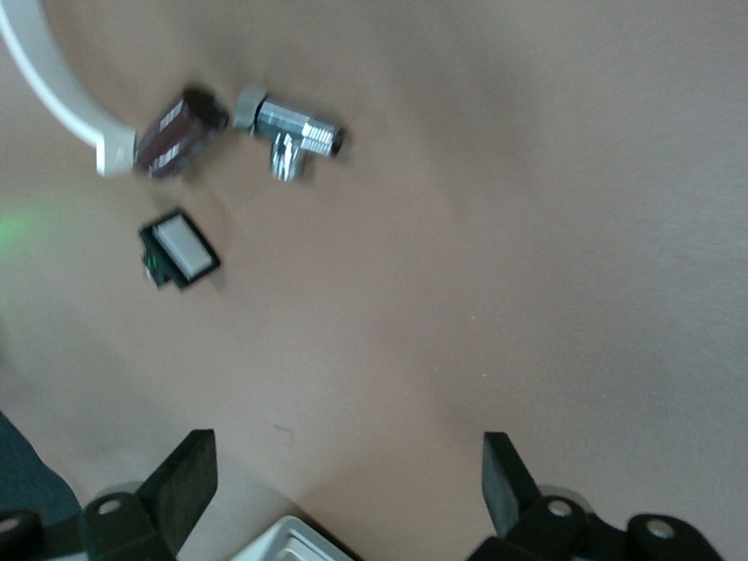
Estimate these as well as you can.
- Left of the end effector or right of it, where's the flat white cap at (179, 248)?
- Left
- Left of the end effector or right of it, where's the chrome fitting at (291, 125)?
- Left
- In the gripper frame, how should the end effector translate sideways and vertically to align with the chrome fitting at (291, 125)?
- 3.5 cm left and 13.9 cm up
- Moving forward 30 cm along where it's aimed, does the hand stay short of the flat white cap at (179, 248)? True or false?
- False
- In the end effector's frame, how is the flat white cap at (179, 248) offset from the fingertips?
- 12.6 cm left, 7.5 cm up and 15.1 cm forward
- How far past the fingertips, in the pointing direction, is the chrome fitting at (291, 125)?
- 8.3 cm
